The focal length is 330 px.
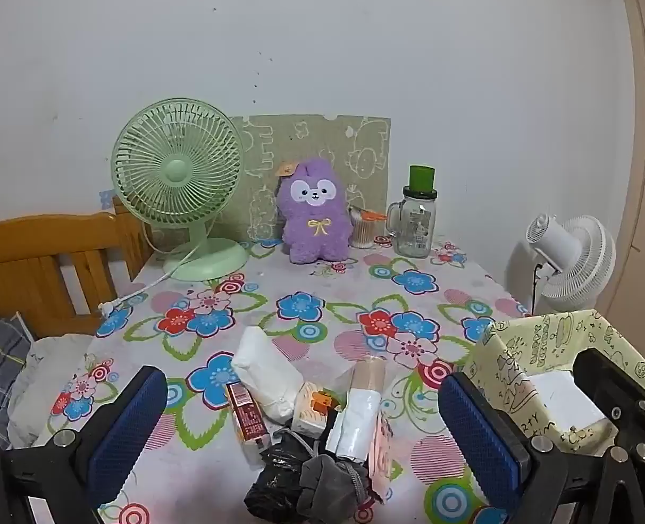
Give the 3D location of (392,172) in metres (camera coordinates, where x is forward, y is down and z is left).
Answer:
(0.745, -0.213, -0.166)

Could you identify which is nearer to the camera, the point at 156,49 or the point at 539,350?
the point at 539,350

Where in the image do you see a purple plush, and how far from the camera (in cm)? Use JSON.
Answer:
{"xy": [314, 213], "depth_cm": 63.0}

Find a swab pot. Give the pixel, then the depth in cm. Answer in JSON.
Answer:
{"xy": [364, 224], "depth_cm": 69.0}

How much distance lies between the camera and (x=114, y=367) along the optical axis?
0.349 m

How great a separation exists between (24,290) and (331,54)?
1008 mm

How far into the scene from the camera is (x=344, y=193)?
29.59 inches

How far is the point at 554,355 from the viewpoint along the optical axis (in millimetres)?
323

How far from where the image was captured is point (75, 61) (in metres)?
0.486

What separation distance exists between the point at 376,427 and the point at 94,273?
75.6 cm

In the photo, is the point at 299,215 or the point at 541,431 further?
the point at 299,215

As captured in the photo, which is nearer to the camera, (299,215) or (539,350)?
(539,350)

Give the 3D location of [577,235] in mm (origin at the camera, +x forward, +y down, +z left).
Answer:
(716, -82, -723)

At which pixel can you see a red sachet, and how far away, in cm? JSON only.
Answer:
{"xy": [245, 417], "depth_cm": 25.0}

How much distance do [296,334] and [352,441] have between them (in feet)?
0.720

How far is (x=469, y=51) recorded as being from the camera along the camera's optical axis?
0.636 metres

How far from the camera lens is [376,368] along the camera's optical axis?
28.1cm

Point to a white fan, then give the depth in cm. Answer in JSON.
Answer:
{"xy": [569, 260], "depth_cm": 70.8}

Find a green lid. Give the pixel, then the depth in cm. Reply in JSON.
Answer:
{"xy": [421, 179], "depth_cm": 62.1}

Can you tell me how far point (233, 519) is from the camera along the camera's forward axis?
20.2 centimetres

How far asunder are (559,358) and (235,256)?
0.585 meters

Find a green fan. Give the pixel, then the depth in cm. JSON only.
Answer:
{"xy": [177, 180], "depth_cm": 45.1}

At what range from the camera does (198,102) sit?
0.430 meters
